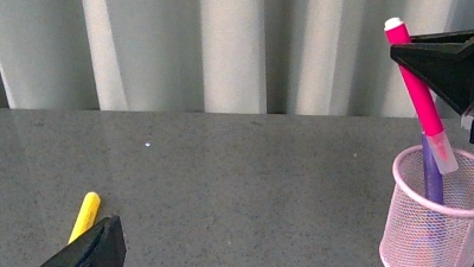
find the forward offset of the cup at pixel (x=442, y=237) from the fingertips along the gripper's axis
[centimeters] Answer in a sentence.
The approach-axis offset between the TCP and the cup at pixel (x=442, y=237) is 19.7cm.

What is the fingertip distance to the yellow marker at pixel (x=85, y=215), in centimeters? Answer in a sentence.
The straight-line distance between the gripper tips and the yellow marker at pixel (x=85, y=215) is 40.0cm.

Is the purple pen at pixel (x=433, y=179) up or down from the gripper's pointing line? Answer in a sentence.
In the gripper's frame, the vertical direction toward the purple pen at pixel (x=433, y=179) is down.

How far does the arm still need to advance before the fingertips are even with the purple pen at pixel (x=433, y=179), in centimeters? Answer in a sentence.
In the pointing direction, the distance still to close between the jaws and the purple pen at pixel (x=433, y=179) is 25.0cm.

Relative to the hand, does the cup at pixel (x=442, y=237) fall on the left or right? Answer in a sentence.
Compared with the jaws, the cup at pixel (x=442, y=237) is off to the right.

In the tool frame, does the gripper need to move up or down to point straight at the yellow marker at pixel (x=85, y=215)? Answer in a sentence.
For pointing at the yellow marker at pixel (x=85, y=215), the required vertical shift in the end effector's frame is down.

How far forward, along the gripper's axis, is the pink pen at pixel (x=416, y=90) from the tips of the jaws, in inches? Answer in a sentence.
Counting only the direction the gripper points, the pink pen at pixel (x=416, y=90) is ahead of the jaw tips by 9.0in.

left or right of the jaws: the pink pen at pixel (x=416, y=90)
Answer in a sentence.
From the hand's current position, the pink pen at pixel (x=416, y=90) is to the right.

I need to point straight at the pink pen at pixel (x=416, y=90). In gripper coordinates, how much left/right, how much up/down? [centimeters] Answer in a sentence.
The alignment correction needed for the pink pen at pixel (x=416, y=90) in the end effector's frame is 9.8cm to the right and 7.0cm down.

